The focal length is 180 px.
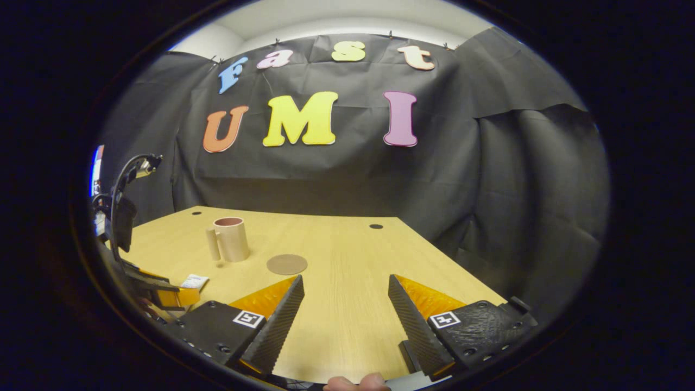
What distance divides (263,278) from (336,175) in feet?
1.818

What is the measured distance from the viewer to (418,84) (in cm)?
63.3

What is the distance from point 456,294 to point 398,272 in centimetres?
14.1

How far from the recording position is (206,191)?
0.713m

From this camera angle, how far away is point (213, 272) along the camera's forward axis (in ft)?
0.840

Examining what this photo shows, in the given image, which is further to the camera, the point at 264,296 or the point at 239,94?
the point at 239,94

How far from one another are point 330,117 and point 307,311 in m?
0.797

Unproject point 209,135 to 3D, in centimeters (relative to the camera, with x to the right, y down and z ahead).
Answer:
(-83.3, -44.3, 71.5)

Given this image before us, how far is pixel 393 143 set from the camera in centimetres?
68.3

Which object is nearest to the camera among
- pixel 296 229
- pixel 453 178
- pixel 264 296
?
pixel 264 296

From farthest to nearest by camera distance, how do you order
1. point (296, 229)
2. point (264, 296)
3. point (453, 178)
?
point (453, 178) → point (296, 229) → point (264, 296)

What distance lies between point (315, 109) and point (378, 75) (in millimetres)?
396

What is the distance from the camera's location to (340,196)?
0.753 metres

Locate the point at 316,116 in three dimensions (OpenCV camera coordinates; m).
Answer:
(-0.149, -0.442, 0.708)

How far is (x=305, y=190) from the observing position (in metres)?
0.751

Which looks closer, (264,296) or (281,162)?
(264,296)

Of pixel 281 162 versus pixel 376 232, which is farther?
pixel 281 162

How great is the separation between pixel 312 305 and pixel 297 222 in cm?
45.8

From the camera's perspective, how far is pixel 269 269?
1.052 feet

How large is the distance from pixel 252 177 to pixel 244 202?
145 mm

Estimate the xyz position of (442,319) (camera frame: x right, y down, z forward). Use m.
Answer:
(0.051, 0.073, 0.063)

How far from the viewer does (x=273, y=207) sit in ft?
2.514

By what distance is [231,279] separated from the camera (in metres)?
0.253
